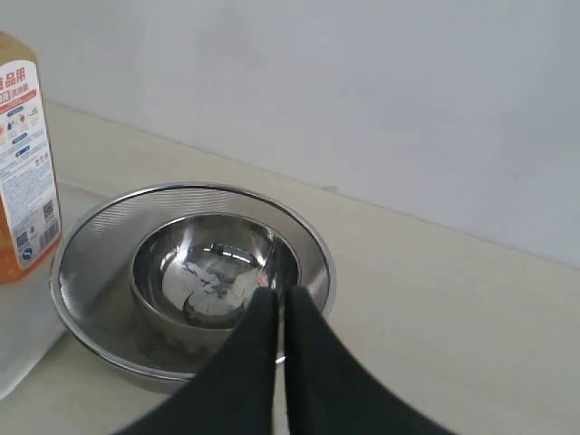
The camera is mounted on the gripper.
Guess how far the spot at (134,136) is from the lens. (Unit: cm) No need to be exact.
The spot at (134,136) sits 66 centimeters from the camera.
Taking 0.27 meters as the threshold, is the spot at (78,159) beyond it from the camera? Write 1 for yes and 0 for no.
1
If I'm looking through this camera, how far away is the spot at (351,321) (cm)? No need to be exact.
In camera coordinates, the spot at (351,321) has a depth of 45 centimeters.
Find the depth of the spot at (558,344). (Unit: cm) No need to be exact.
The spot at (558,344) sits 46 centimeters from the camera.
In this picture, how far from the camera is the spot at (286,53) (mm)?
The camera is separated from the spot at (286,53) by 540 millimeters.
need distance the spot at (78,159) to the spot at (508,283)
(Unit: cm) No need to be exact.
The spot at (508,283) lies at a distance from the spot at (78,159) of about 56 centimeters.
